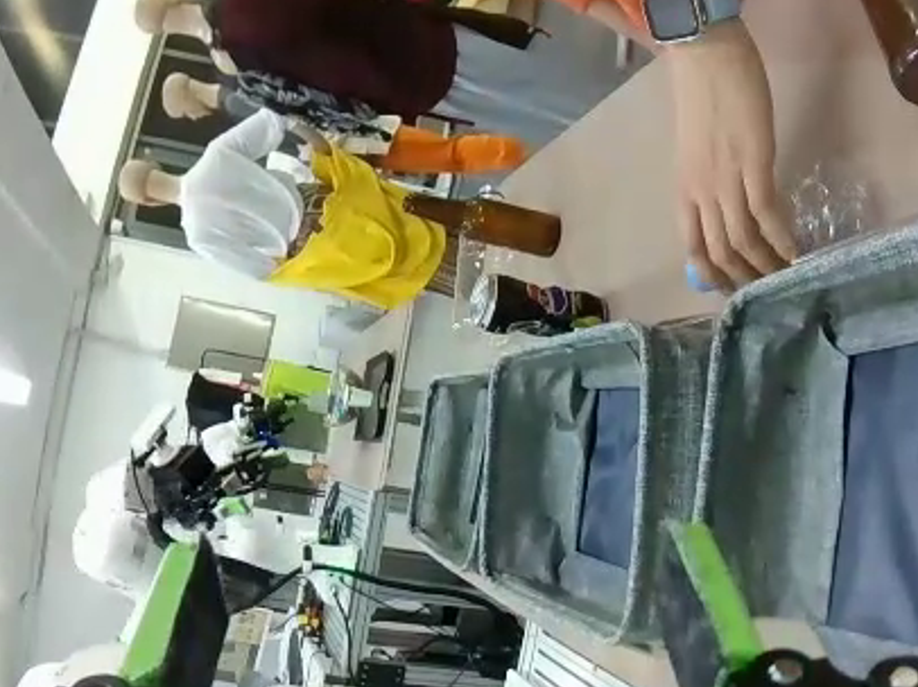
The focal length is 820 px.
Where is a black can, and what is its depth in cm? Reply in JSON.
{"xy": [509, 306], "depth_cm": 77.8}
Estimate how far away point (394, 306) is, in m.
2.74
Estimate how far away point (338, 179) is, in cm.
271.7
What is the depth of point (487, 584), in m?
0.75
